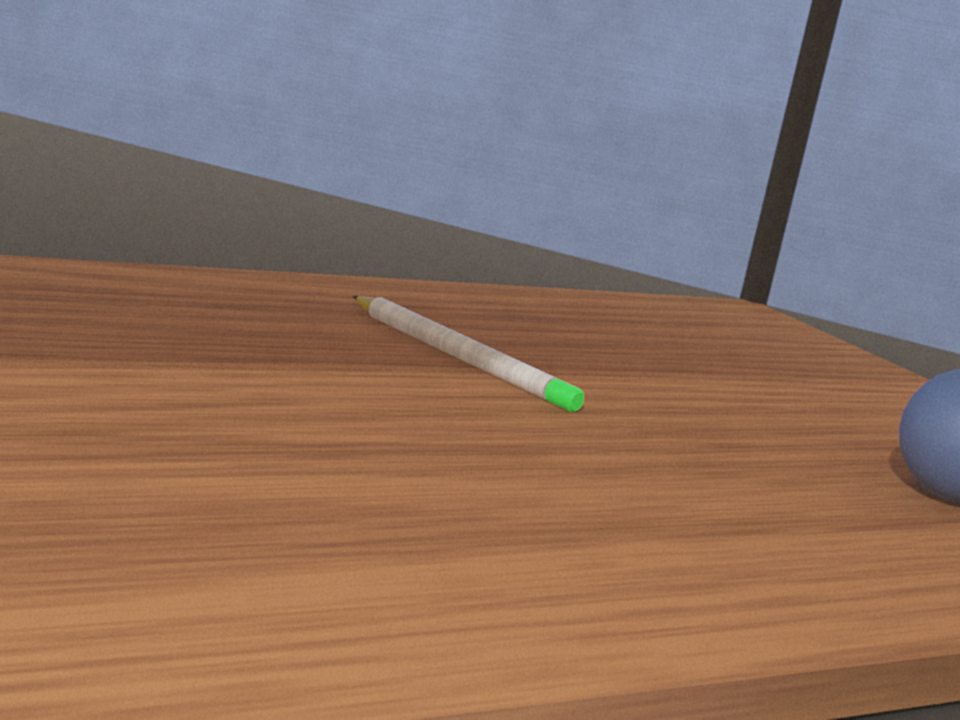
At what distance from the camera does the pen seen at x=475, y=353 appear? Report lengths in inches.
17.8 inches

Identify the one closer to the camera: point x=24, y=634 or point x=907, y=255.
point x=24, y=634

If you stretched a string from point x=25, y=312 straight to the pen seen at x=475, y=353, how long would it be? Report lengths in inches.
5.5 inches

